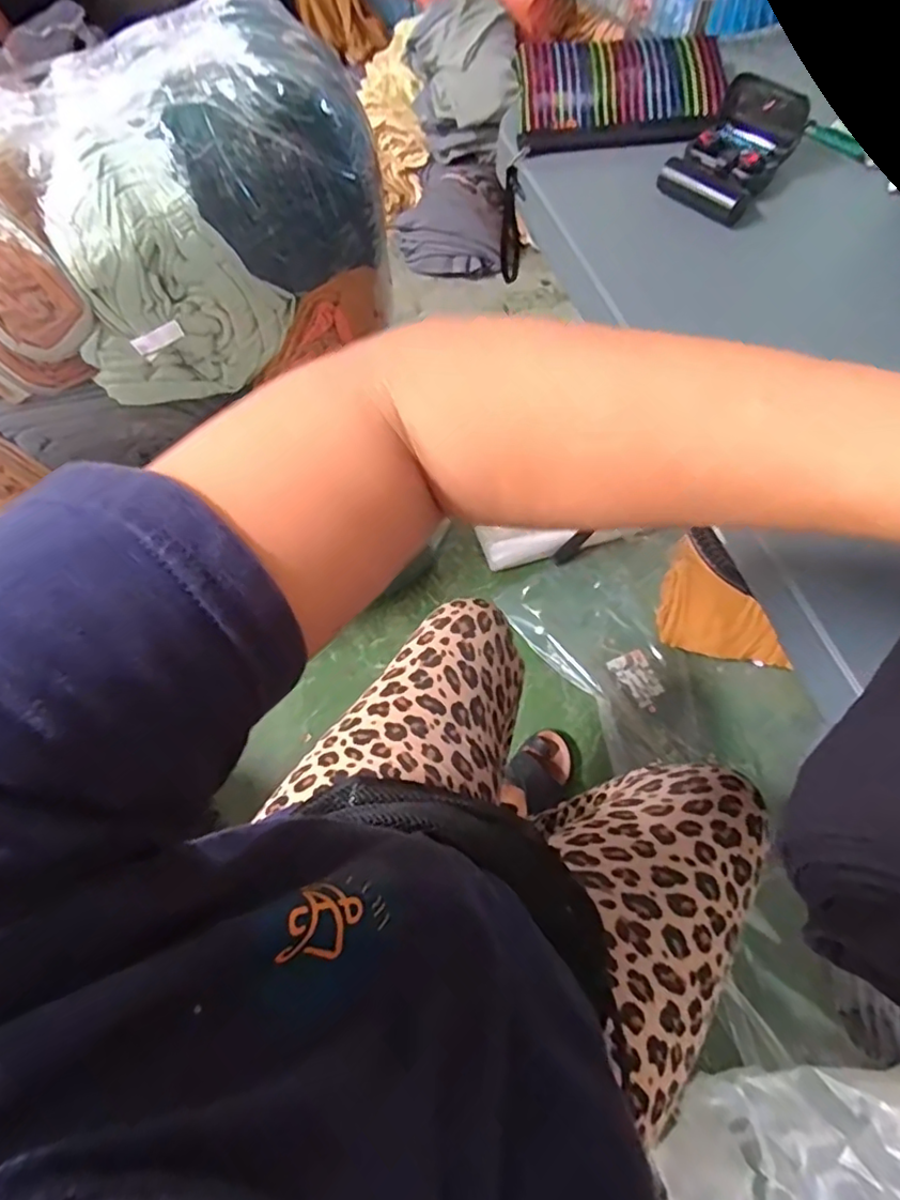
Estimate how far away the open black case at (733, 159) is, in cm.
54.2
